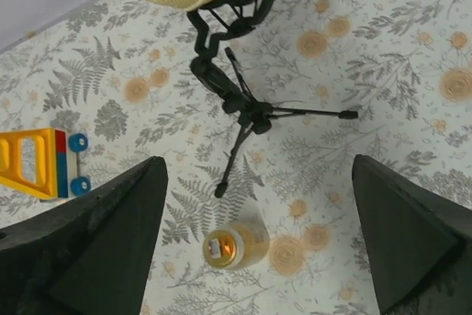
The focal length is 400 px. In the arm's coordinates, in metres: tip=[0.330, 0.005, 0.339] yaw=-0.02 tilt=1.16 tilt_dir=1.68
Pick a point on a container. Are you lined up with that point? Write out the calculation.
Container: at (236, 244)
Going straight down, the gripper lands at: (347, 205)
Error right in the image ≈ -0.100 m
Error up in the image ≈ -0.040 m
Image right, in the arm's axes = (cos(yaw), sin(yaw)) = (cos(-0.02), sin(-0.02)) = (1.000, -0.020)
Image up, in the arm's axes = (-sin(yaw), cos(yaw)) = (0.020, 1.000)
Move = error right × image right + error up × image up = -0.100 × (1.000, -0.020) + (-0.040) × (0.020, 1.000) = (-0.101, -0.038) m
New position = tip + move = (0.330, 0.005) + (-0.101, -0.038) = (0.229, -0.033) m
Distance to move = √((-0.101)² + (-0.038)²) = 0.108 m
Lined up (within 0.02 m)? 0.108 ≥ 0.02, so no
